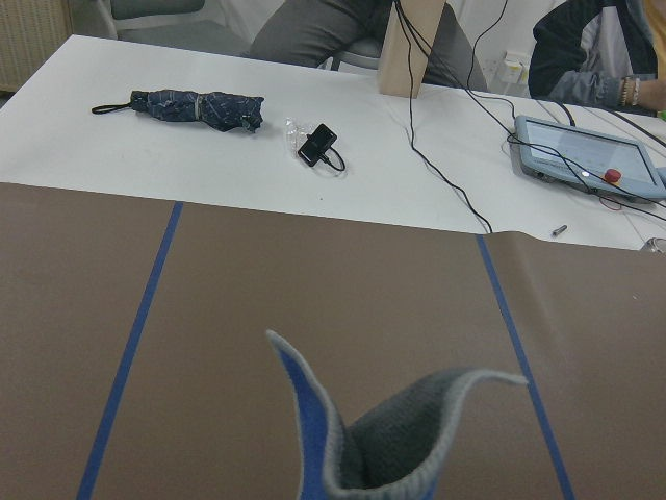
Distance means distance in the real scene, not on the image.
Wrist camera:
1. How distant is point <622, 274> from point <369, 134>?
56 cm
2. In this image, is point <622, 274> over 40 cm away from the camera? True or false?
true
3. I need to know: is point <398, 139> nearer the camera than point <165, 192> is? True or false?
false
